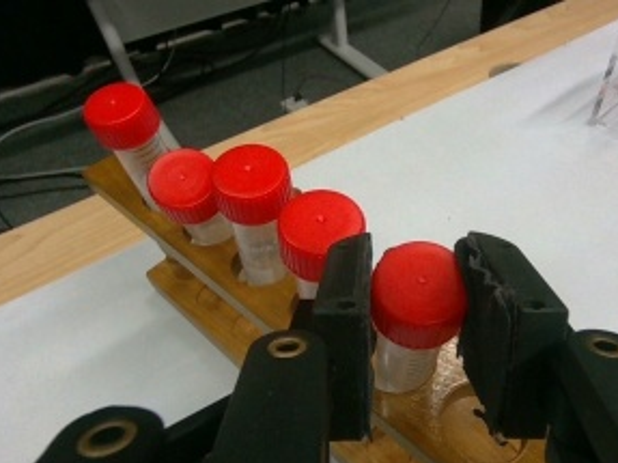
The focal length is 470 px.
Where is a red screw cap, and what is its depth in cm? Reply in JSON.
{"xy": [119, 110], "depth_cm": 15.0}
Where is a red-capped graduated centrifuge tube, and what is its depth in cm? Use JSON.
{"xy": [179, 181], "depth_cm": 13.7}
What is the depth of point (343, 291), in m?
0.078
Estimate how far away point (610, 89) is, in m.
0.333
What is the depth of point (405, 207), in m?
0.306
